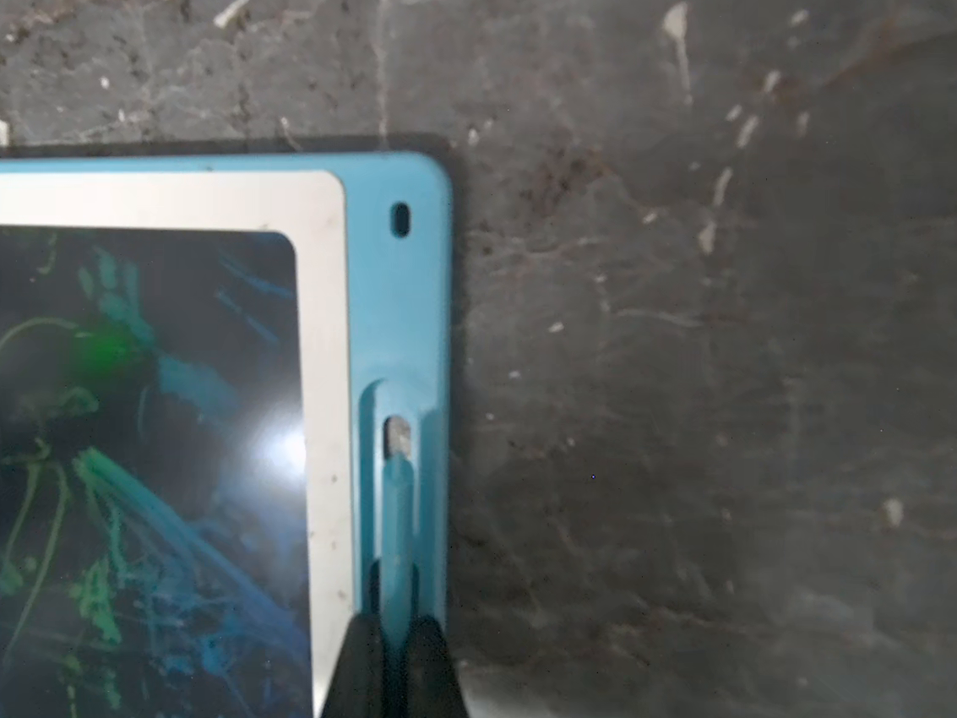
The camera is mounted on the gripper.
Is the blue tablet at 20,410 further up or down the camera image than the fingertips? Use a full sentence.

The blue tablet at 20,410 is further up in the camera image.

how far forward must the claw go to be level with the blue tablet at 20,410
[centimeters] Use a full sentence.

For the fingertips to be even with the blue tablet at 20,410, the arm must advance 3.2 cm.

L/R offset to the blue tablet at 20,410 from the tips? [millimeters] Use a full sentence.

I need to move sideways to line up with the blue tablet at 20,410, and the move is 80 mm to the left.

